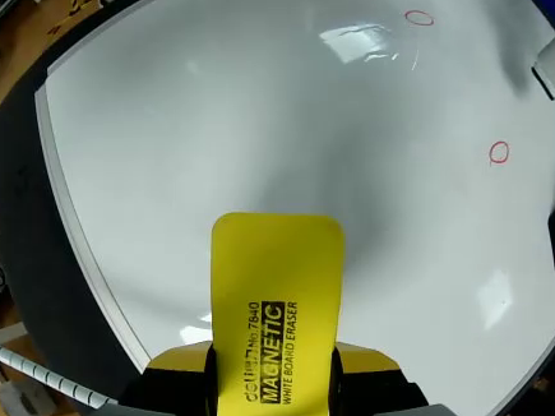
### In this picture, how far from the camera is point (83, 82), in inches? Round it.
It's 7in away.

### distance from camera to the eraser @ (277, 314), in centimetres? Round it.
Estimated at 8cm.

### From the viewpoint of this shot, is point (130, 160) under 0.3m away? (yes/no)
Yes.

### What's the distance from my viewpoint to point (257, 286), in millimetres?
It's 86mm away.

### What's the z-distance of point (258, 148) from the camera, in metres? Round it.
0.18m from the camera.

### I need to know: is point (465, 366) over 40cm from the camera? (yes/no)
No.

